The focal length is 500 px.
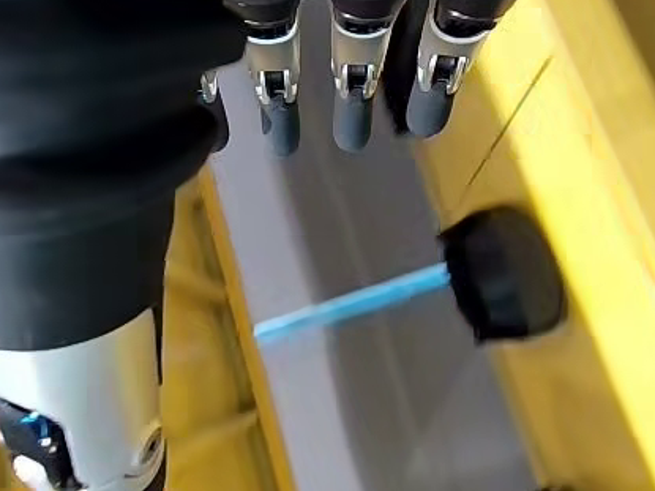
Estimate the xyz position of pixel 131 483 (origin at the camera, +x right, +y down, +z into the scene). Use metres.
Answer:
(-0.034, 0.042, 0.088)

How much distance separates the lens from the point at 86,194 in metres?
0.052

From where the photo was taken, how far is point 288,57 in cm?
15.4

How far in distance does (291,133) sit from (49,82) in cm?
14.4

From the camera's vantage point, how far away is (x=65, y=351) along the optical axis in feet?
0.216

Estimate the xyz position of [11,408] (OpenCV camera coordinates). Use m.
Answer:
(-0.045, 0.023, 0.070)

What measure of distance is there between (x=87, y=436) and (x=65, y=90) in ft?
0.181

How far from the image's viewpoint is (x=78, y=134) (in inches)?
1.97

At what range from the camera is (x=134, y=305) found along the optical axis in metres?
0.068

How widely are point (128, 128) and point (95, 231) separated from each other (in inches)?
0.50

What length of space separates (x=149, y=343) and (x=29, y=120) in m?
0.039

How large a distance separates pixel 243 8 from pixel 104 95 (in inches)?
3.58

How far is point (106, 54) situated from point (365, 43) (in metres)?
0.120

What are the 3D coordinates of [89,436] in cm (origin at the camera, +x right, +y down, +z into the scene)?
(-3.7, 2.9, 7.7)

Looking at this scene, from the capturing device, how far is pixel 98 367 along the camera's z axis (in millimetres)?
70

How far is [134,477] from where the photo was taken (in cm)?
8.7

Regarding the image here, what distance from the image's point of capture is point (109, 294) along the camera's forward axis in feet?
0.209

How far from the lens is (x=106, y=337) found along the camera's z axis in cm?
6.8
